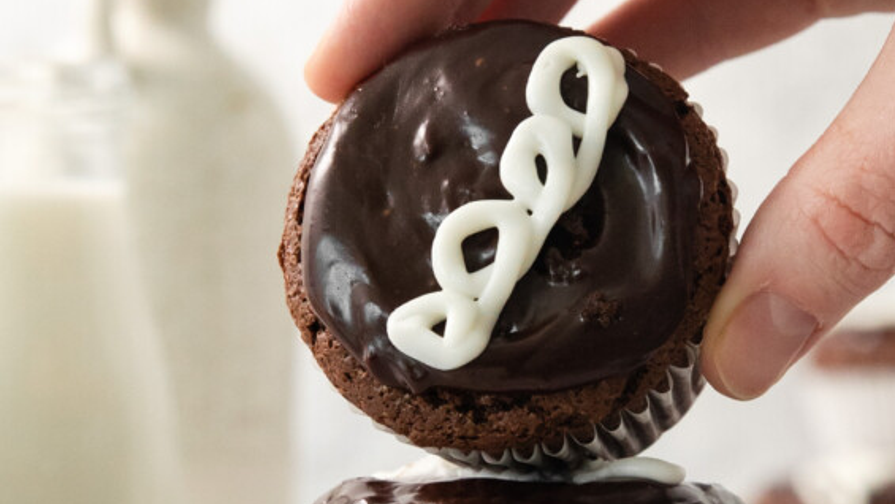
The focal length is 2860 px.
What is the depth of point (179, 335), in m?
0.687
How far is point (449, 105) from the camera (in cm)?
42.7
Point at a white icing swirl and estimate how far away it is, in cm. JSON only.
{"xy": [521, 213], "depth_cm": 41.5}
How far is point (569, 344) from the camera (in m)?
0.421
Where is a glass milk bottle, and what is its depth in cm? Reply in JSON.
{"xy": [211, 341], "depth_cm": 68.9}
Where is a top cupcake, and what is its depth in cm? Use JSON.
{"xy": [515, 246], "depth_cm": 41.5}
